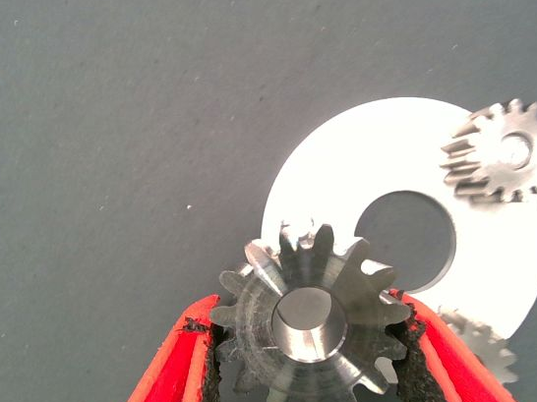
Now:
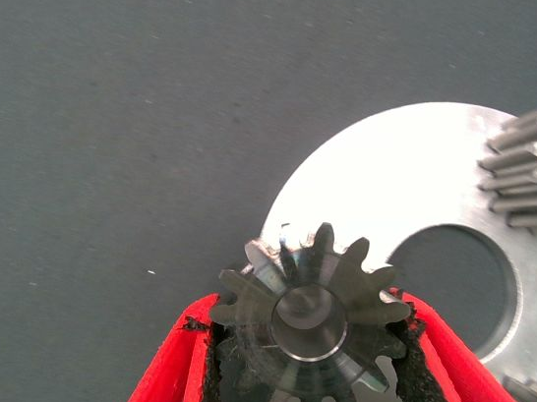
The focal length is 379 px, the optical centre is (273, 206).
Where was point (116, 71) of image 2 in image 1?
[173, 52]
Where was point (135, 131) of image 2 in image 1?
[185, 100]
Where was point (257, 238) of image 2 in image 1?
[269, 188]
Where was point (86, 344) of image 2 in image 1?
[138, 255]
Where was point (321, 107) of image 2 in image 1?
[326, 94]
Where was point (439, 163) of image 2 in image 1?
[409, 143]
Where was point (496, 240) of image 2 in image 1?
[445, 205]
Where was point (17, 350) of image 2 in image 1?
[87, 255]
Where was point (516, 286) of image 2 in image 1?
[457, 240]
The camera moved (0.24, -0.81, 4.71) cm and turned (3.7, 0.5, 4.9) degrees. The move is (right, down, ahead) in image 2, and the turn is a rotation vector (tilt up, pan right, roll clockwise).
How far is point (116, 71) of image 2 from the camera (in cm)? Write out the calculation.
Same point in image 1: (173, 52)
Lens distortion: small
Corrected for the turn = (173, 52) rotated by (-3.7, -0.5, -4.9) degrees = (160, 88)
Parallax in x = 160 - 116 = 44 px
Pixels from centre = 160 - 273 = -113 px
Depth = (focal length · move right - pixels from centre · move ahead) / parallax = (379 · 0.24 - (-113) · 4.71) / 44 = (90.96 - (-532.23)) / 44 = 623.19 / 44 = 14.2 cm
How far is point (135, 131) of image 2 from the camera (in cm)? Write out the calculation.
Same point in image 1: (185, 100)
Lens distortion: small
Corrected for the turn = (185, 100) rotated by (-3.7, -0.5, -4.9) degrees = (175, 134)
Parallax in x = 175 - 135 = 40 px
Pixels from centre = 175 - 273 = -98 px
Depth = (focal length · move right - pixels from centre · move ahead) / parallax = (379 · 0.24 - (-98) · 4.71) / 40 = (90.96 - (-461.58)) / 40 = 552.54 / 40 = 13.8 cm
